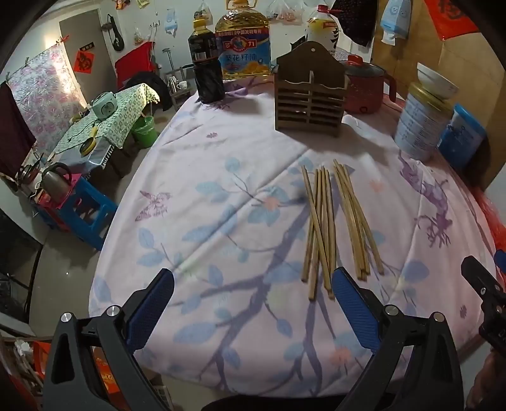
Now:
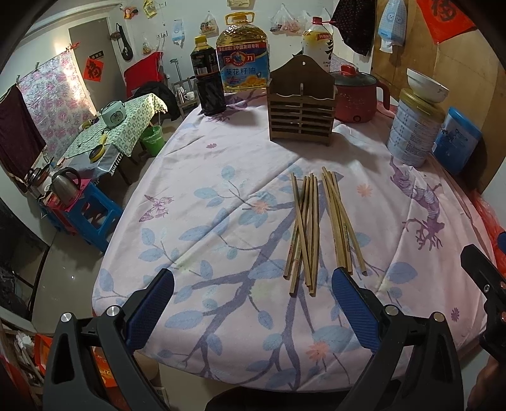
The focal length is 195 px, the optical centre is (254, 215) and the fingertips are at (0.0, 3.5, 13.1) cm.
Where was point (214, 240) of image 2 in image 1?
[222, 241]
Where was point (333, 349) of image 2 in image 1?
[354, 353]
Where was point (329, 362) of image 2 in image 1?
[350, 366]
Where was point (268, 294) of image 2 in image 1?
[285, 300]
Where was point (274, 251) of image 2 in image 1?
[289, 252]
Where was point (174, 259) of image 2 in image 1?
[177, 263]
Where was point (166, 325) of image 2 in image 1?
[175, 340]
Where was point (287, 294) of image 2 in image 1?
[306, 300]
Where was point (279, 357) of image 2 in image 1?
[301, 366]
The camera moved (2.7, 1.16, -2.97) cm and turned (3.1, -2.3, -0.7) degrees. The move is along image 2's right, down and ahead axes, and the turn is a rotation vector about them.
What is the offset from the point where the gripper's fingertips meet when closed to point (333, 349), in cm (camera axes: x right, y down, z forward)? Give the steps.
Match in image 1: (354, 353)
Lens distortion: too large to triangulate
Estimated depth ~ 17.9 cm
Right of the camera ~ 9.5 cm
Down from the camera ~ 16.1 cm
Offset = (right, down, depth) - fingertips = (9.5, 16.1, 17.9) - (0.0, 3.5, 13.1) = (9.5, 12.6, 4.8) cm
Would the fingertips close on that exact spot? no
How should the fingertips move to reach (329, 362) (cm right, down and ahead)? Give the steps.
Match in image 1: (350, 366)
Lens distortion: too large to triangulate
Estimated depth ~ 16.9 cm
Right of the camera ~ 8.9 cm
Down from the camera ~ 17.4 cm
Offset = (right, down, depth) - fingertips = (8.9, 17.4, 16.9) - (0.0, 3.5, 13.1) = (8.9, 13.9, 3.8) cm
Would the fingertips close on that exact spot? no
